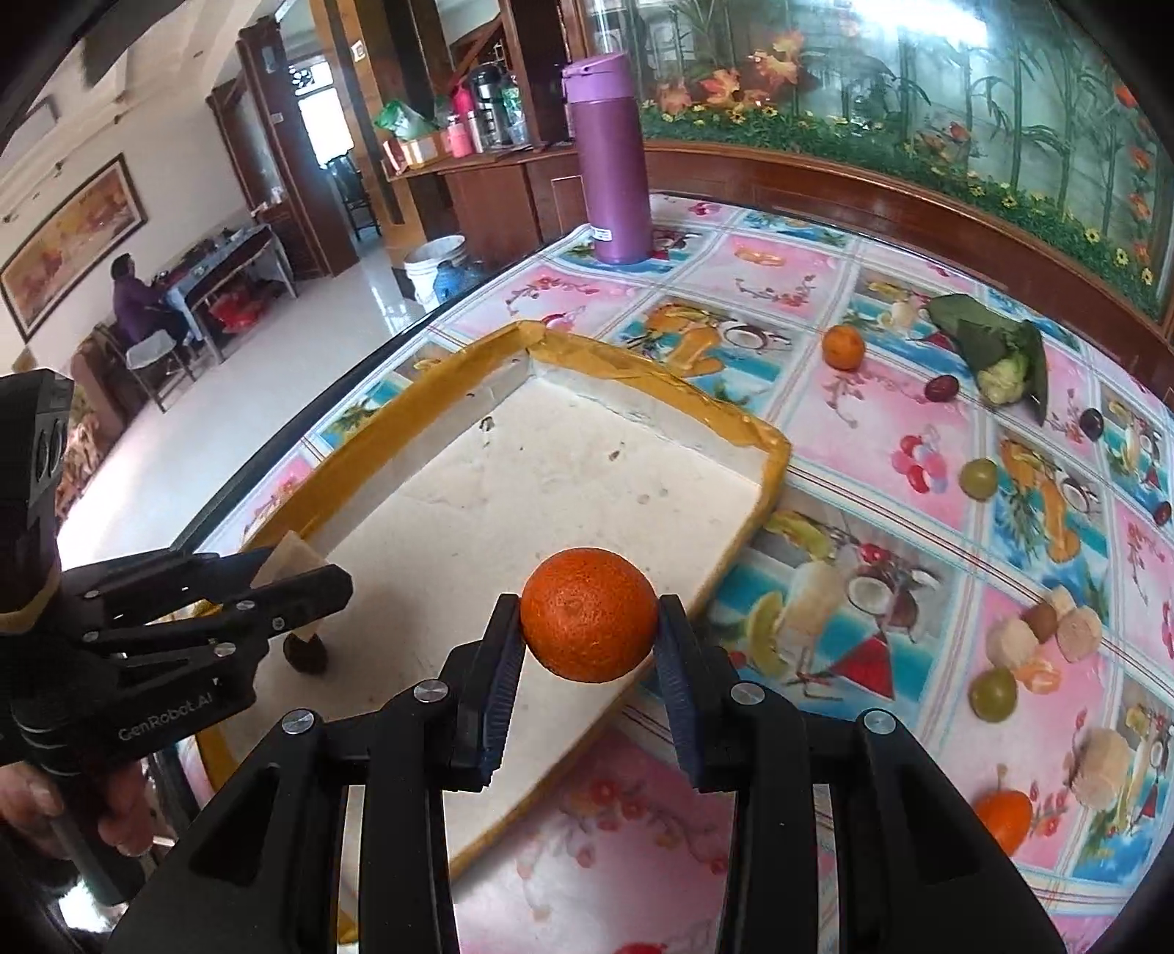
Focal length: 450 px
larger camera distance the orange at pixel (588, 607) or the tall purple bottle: the tall purple bottle
